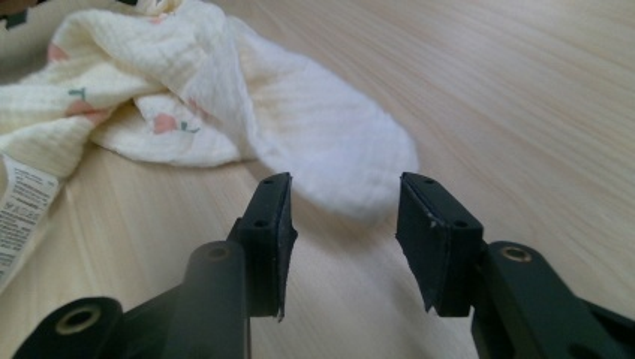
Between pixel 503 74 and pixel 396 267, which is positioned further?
pixel 503 74

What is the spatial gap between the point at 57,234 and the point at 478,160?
0.221m

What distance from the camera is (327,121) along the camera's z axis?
0.567ft

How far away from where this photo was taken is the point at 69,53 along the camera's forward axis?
0.698 feet

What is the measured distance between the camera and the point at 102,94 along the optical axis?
0.203m

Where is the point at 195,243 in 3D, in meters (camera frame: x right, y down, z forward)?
(-0.058, 0.031, 0.155)

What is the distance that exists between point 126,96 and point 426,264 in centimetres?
21.4

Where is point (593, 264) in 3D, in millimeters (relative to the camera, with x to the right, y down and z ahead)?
(105, 32, 122)

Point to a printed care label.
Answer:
(23, 205)

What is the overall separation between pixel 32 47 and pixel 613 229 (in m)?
0.459

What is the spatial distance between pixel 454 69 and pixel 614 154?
3.55 inches

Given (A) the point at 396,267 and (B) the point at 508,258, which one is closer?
(B) the point at 508,258

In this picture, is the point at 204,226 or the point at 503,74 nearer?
the point at 204,226

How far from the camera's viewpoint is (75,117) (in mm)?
196

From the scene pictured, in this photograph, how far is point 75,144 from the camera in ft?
0.635

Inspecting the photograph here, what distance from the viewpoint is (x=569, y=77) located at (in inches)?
7.00

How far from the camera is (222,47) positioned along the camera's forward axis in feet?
0.638

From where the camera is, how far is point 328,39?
23.4 cm
